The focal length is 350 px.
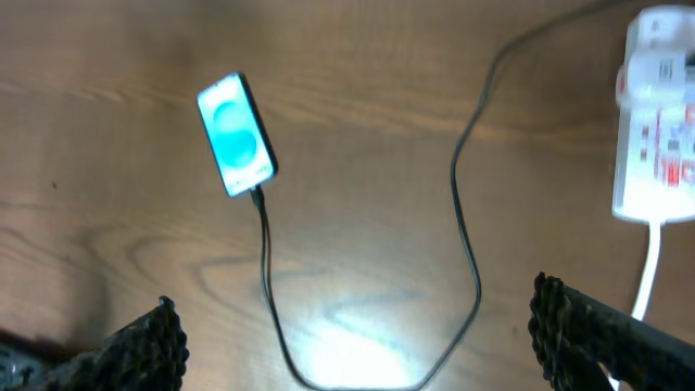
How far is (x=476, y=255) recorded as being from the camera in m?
0.376

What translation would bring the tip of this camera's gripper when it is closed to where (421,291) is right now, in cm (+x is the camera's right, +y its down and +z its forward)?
(8.6, 7.2, 29.1)

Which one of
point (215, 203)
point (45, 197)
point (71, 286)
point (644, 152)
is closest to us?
point (644, 152)

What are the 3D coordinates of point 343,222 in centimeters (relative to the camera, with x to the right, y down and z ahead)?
(0.0, 3.4, 42.1)

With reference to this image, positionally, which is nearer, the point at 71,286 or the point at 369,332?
the point at 369,332

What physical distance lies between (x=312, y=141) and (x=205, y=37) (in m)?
0.239

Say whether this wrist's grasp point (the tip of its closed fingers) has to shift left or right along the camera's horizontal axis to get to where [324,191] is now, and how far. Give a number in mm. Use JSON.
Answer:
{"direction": "left", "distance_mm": 24}

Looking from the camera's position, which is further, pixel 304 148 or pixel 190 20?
pixel 190 20

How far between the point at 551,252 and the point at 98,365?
390mm

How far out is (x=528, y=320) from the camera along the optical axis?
1.164ft

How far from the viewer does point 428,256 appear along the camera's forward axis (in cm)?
38.9

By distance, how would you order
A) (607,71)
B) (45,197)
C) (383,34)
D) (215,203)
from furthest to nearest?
1. (45,197)
2. (215,203)
3. (383,34)
4. (607,71)

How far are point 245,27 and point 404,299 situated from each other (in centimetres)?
42.1

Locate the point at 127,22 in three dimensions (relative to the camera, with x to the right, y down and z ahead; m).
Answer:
(-0.346, -0.274, 0.558)

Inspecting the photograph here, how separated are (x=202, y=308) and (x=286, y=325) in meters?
0.119

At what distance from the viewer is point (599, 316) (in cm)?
6.9

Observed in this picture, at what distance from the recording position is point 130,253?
49.7 centimetres

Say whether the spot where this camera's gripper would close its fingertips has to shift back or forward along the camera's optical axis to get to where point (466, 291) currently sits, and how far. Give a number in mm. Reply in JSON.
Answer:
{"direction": "forward", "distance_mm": 279}

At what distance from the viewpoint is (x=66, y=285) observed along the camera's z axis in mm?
520

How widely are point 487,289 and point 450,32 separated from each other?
11.75 inches

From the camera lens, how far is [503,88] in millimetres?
393

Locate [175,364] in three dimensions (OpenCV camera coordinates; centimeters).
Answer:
(-4.5, 4.6, 9.4)

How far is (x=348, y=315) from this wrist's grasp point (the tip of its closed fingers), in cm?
32.7

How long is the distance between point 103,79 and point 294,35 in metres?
0.328

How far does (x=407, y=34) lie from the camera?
432 mm

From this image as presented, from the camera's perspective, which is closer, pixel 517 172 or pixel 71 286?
pixel 517 172

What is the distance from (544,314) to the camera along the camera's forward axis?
0.274 feet
